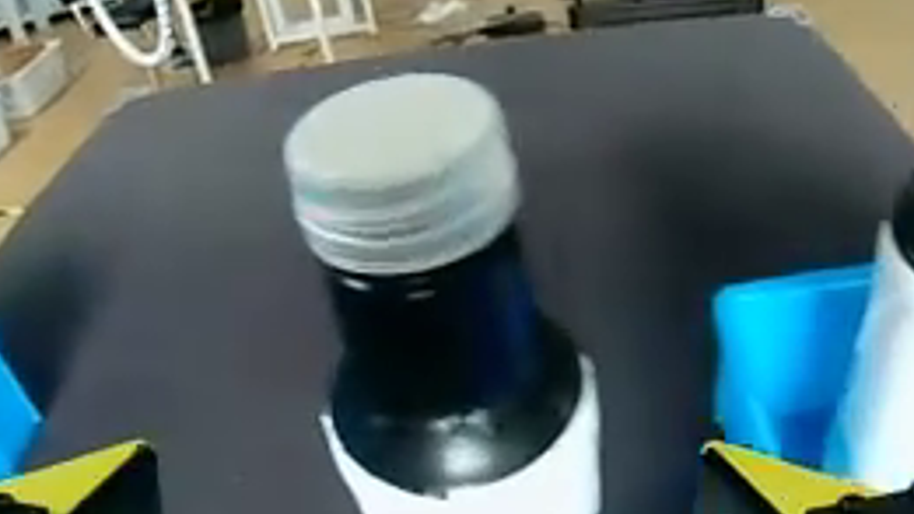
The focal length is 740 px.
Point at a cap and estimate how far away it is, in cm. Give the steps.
Position in the image: (404, 166)
Edge pixels: (292, 200), (514, 151)
Apparent span = √((514 − 292)² + (200 − 151)²) = 227 px
Real span ≈ 4.0 cm
Distance from the camera = focal length × real span / apparent span = 740 × 4.0 / 227 = 13.0 cm
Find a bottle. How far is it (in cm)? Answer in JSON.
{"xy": [467, 414], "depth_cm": 14.7}
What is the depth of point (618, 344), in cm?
34.3
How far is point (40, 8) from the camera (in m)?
4.19
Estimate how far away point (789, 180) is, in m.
0.43
